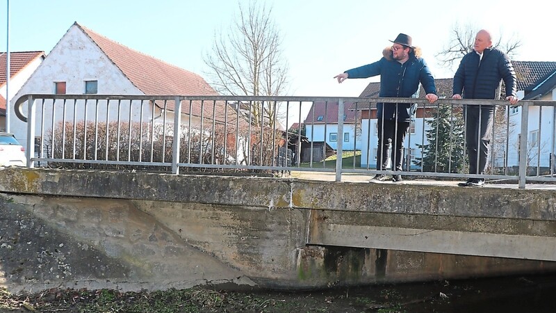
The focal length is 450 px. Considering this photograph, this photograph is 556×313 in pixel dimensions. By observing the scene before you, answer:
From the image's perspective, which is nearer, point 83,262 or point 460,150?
point 83,262

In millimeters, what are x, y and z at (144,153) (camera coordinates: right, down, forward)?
(-2180, -51, 7426)

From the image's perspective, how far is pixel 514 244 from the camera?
4.72m

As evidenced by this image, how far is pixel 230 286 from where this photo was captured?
5.34 metres

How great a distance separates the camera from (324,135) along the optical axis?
16.8 feet

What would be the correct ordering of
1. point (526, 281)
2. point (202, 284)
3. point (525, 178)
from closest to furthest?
point (525, 178), point (202, 284), point (526, 281)

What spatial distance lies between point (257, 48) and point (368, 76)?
1584 cm

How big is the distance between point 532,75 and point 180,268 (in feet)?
106

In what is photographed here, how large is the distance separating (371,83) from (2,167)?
136 feet

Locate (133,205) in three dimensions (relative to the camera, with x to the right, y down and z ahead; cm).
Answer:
(-171, 58, 537)

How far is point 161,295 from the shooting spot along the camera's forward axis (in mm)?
5180

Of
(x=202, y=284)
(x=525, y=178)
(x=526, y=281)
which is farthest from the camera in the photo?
(x=526, y=281)

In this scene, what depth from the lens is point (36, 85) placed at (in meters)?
23.8

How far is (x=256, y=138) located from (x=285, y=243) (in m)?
3.06

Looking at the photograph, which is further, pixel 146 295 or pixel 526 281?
pixel 526 281

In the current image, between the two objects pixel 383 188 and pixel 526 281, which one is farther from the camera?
pixel 526 281

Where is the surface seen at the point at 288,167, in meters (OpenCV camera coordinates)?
(0.11, 0.12, 4.84)

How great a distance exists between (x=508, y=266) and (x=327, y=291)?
9.70 ft

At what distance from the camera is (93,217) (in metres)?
5.45

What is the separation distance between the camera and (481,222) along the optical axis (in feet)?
15.5

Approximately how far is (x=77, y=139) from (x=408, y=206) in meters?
5.75

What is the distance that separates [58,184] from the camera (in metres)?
5.27

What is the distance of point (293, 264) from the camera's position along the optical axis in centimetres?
523
